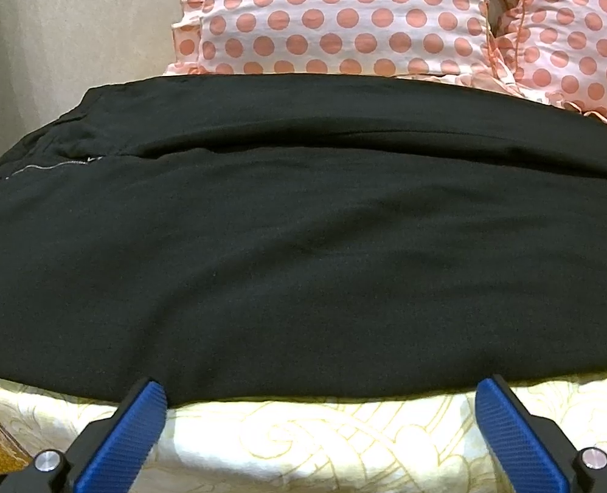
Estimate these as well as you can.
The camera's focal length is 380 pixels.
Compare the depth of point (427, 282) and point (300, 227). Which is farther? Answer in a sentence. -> Of point (427, 282) and point (300, 227), the camera is farther from point (300, 227).
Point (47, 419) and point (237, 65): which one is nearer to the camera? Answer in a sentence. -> Weighing point (47, 419) against point (237, 65) for camera distance, the nearer is point (47, 419).
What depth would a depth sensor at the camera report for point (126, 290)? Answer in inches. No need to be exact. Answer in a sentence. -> The distance from the camera to point (126, 290) is 6 in.
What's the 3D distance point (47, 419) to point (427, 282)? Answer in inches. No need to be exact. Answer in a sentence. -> distance from point (47, 419) to point (427, 282) is roughly 6 in
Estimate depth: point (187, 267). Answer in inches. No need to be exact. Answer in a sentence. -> From the lens, point (187, 267) is about 6 in away.
